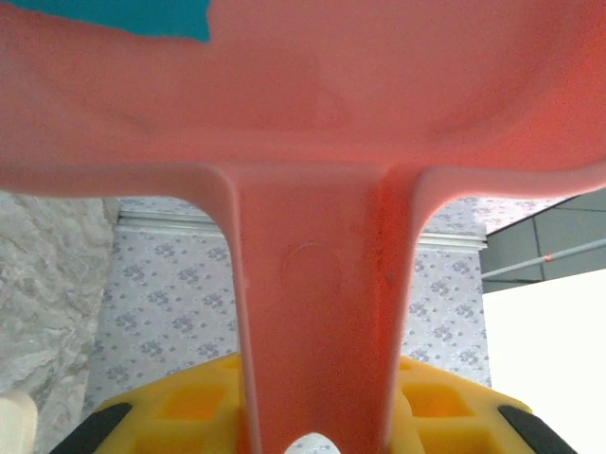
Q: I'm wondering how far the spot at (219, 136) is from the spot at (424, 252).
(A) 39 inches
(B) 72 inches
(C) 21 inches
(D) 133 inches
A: (A)
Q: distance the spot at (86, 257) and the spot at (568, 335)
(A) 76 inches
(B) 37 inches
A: (A)
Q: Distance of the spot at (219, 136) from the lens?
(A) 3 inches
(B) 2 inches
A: (A)
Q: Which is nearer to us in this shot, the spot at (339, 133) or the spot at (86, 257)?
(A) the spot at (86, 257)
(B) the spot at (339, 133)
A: (B)
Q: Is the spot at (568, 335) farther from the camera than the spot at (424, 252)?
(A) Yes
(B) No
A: (A)
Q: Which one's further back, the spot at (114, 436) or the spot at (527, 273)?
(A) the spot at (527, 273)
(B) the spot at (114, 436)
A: (A)
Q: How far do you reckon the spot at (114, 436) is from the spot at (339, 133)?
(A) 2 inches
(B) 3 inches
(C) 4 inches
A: (B)
